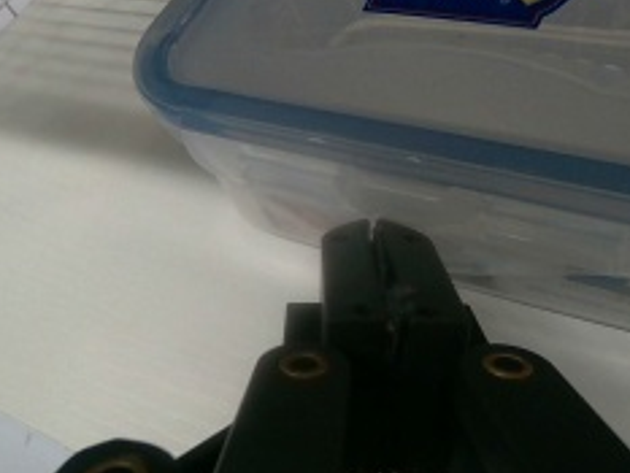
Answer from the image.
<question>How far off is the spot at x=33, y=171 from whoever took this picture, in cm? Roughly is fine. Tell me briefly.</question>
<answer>Depth: 18 centimetres.</answer>
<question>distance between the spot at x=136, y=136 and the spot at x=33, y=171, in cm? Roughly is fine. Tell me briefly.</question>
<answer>3 centimetres</answer>
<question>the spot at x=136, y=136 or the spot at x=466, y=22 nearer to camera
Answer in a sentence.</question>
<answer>The spot at x=466, y=22 is closest.</answer>
